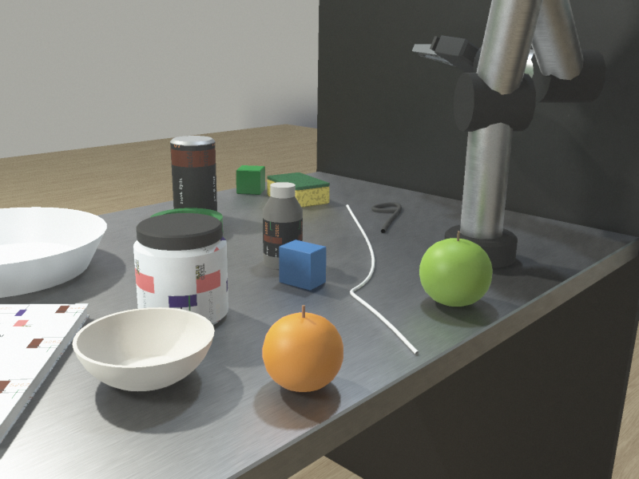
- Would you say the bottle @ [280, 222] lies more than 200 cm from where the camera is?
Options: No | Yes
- No
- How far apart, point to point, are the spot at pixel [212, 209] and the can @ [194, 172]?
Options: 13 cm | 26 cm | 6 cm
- 6 cm
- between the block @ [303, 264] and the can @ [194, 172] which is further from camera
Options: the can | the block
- the can
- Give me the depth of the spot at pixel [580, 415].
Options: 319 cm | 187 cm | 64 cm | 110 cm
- 110 cm
